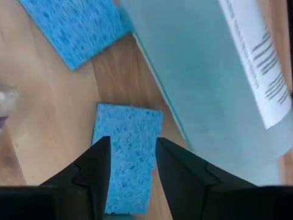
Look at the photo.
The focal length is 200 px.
Q1. find the forward offset of the small blue sponge at (127, 143) from the fingertips along the gripper's pointing direction
A1. 63mm

